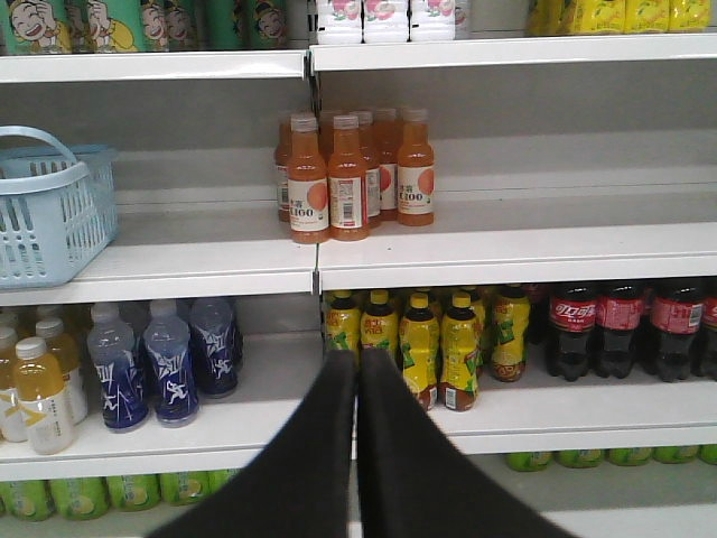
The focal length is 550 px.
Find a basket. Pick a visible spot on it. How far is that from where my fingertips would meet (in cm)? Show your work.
Where the fingertips would meet: pixel (356, 389), depth ≈ 12.0 cm
Basket: pixel (58, 210), depth ≈ 72.3 cm
Ahead = object depth − fingertip depth = 72.3 − 12.0 = 60.3 cm
Right of the fingertips ≈ -38.5 cm
Down from the fingertips ≈ -8.4 cm
Total distance = √(ahead² + right² + down²) = √(60.3² + (-38.5)² + (-8.4)²) = 72.0 cm
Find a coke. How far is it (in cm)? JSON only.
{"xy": [574, 302], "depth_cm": 97.6}
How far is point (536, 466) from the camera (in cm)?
115.5
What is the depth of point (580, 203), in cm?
107.3
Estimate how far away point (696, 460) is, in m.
1.166
